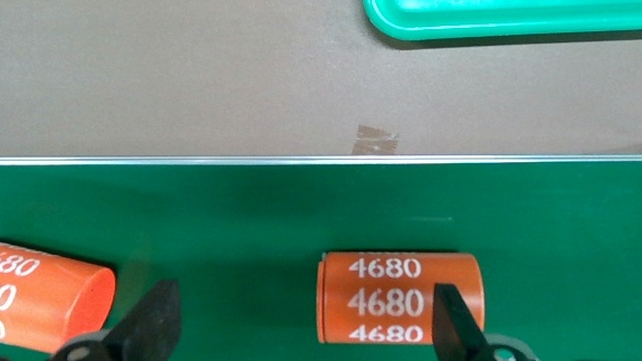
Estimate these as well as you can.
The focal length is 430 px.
- how far sideways is the orange cylinder at 41,300 from the tool tip
- left: 13.5 cm
- How much higher or lower than the tool line is the orange cylinder at 41,300, as seen by the wrist camera?
- down: 2.6 cm
- The orange cylinder at 41,300: how far in front of the fingers, along the direction the hand points?
- 4.6 cm
